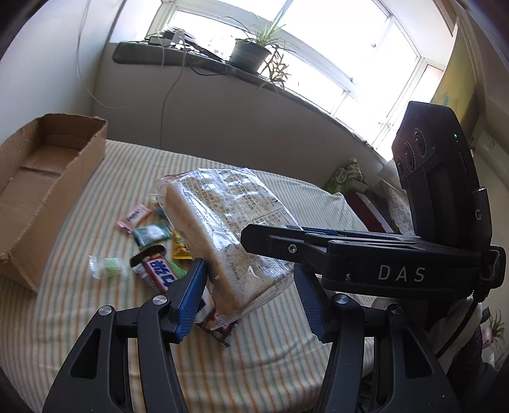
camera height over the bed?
0.185 metres.
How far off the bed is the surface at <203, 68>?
0.150 metres.
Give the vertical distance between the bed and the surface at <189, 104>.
0.017 metres.
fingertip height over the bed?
0.084 metres.
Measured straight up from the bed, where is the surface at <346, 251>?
0.151 metres.
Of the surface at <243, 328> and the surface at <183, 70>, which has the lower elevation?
The surface at <243, 328>.
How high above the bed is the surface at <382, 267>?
0.156 metres.
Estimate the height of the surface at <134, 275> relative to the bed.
0.000 metres.
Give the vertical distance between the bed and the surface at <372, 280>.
0.150 metres.
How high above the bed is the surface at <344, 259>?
0.148 metres.
